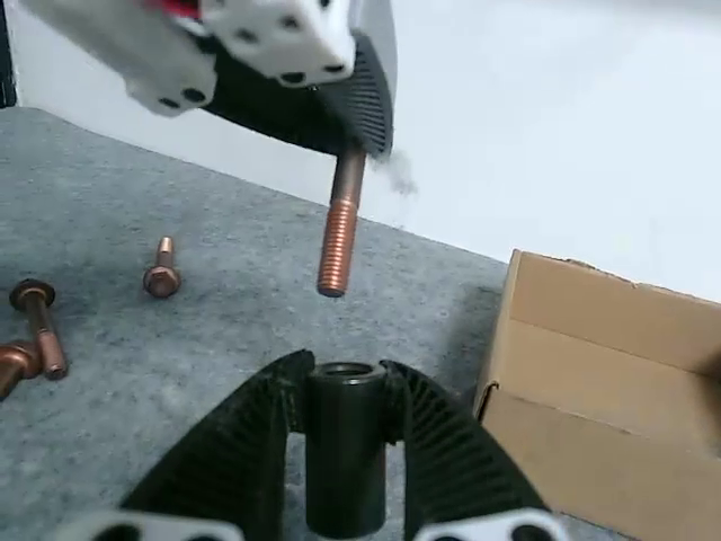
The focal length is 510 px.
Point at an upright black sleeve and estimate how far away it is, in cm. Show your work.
Position in the image: (343, 445)
Endpoints: (305, 450), (385, 451)
Apparent size = √((385 − 305)² + (451 − 450)²) = 80 px
True size ≈ 1.8 cm
Depth = focal length × true size / apparent size = 510 × 1.8 / 80 = 11.5 cm
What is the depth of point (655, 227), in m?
0.381
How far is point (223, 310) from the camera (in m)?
0.307
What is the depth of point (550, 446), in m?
0.193
